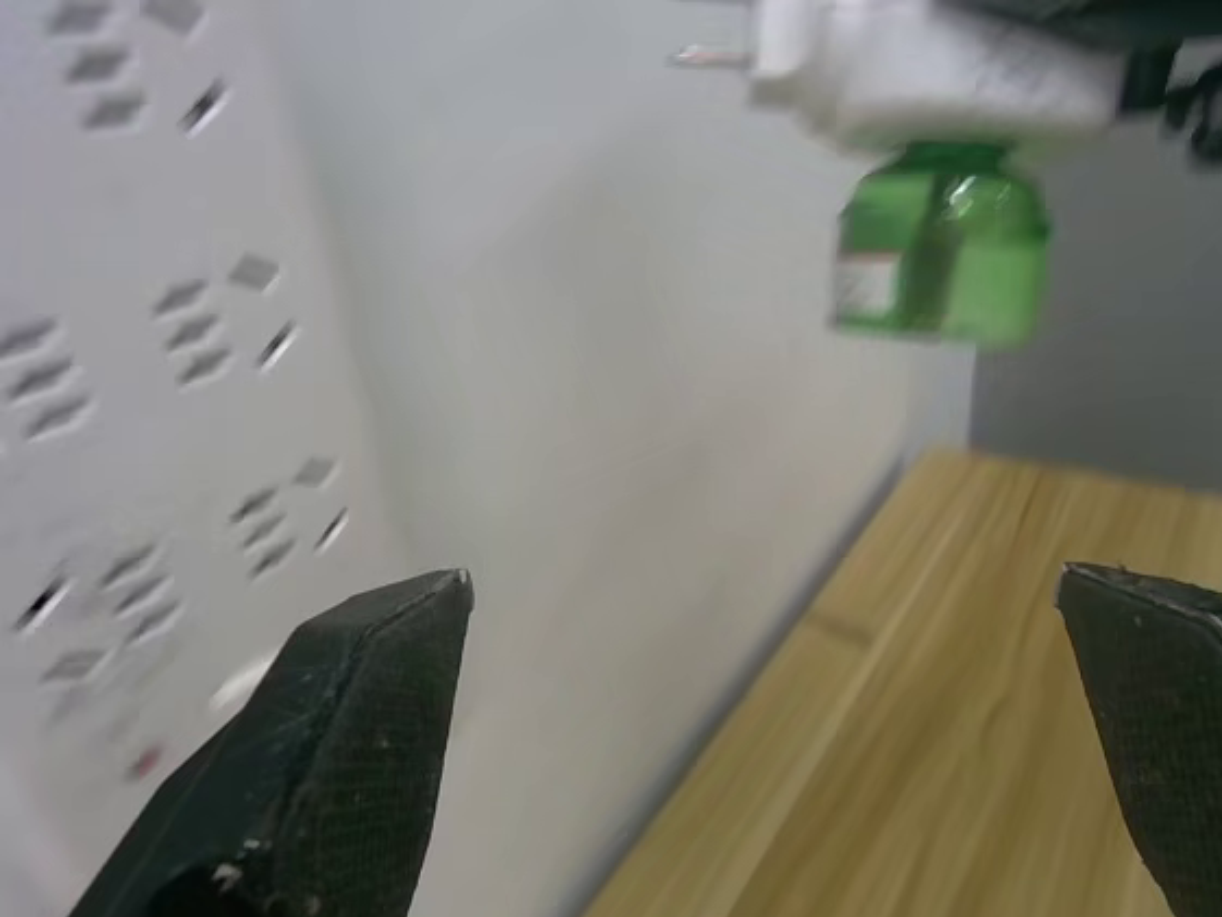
Question: need width of the green liquid bottle
Answer: approx. 39 millimetres

